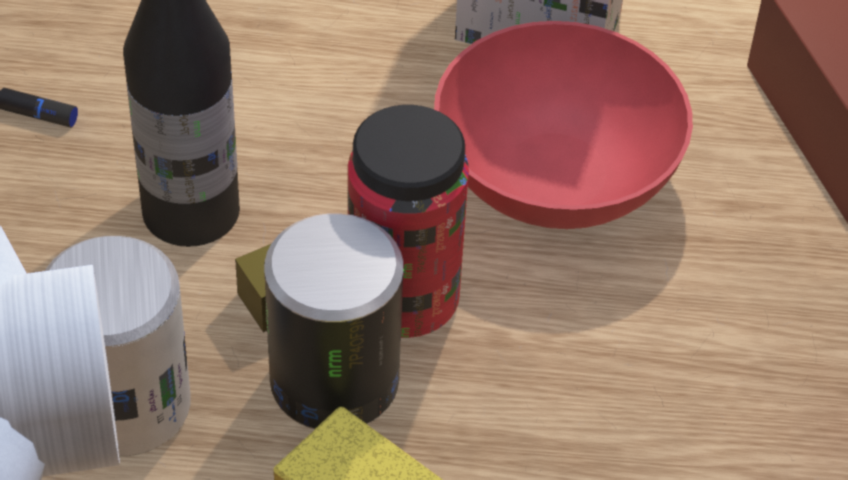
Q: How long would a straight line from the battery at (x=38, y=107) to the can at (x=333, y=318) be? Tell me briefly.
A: About 12.6 in, straight-line.
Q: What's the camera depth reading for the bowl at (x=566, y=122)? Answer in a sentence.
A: Its depth is about 50.3 in.
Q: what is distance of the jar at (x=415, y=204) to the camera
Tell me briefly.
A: Approximately 42.4 in.
